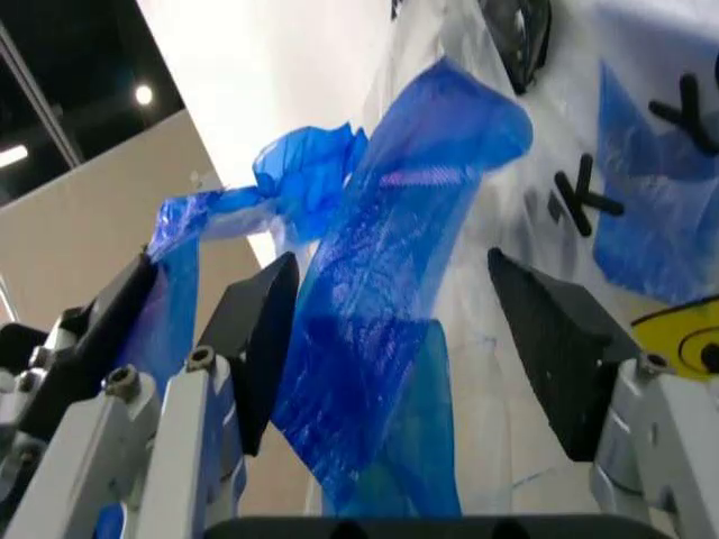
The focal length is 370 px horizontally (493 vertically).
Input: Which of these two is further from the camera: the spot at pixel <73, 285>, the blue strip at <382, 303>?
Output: That's the spot at pixel <73, 285>.
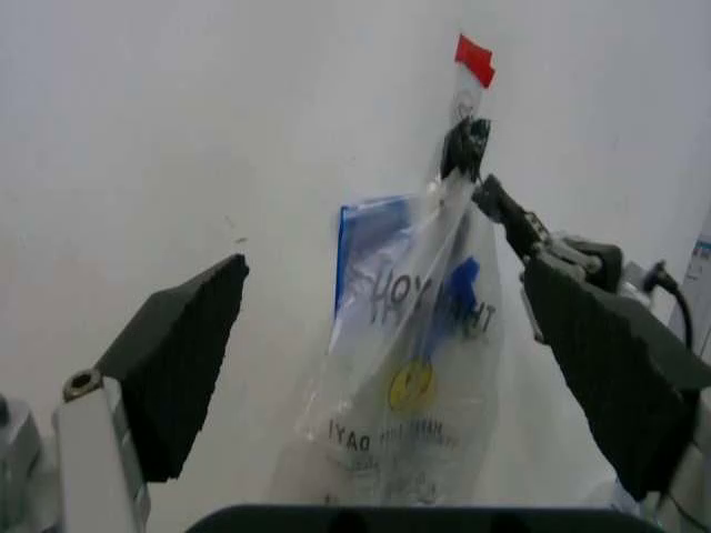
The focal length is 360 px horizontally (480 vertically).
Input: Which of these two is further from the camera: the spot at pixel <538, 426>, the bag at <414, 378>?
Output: That's the spot at pixel <538, 426>.
